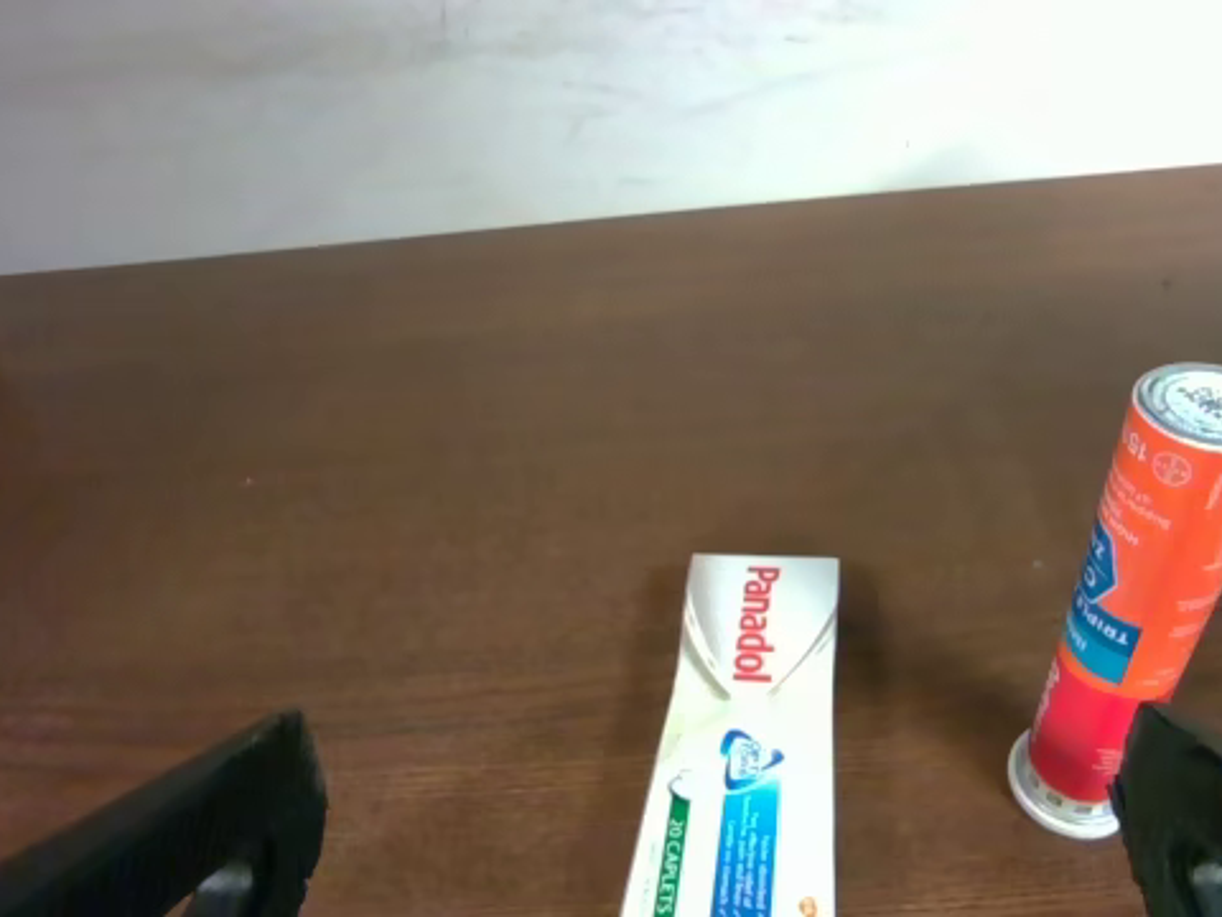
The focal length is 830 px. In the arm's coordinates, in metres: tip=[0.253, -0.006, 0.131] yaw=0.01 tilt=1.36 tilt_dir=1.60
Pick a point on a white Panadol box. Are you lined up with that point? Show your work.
White Panadol box: pixel (734, 849)
Going straight down, the gripper lands: below the picture
Error right in the picture ≈ -0.008 m
Error up in the picture ≈ 0.047 m
Picture right, in the arm's axes = (cos(yaw), sin(yaw)) = (cos(0.01), sin(0.01)) = (1.000, 0.010)
Picture up, in the arm's axes = (-sin(yaw), cos(yaw)) = (-0.010, 1.000)
Move = error right × picture right + error up × picture up = -0.008 × (1.000, 0.010) + 0.047 × (-0.010, 1.000) = (-0.008, 0.047) m
Goal = tip + move = (0.253, -0.006) + (-0.008, 0.047) = (0.245, 0.041) m
Length of the move = √((-0.008)² + 0.047²) = 0.048 m
Lined up (within 0.02 m)? 0.048 ≥ 0.02, so no
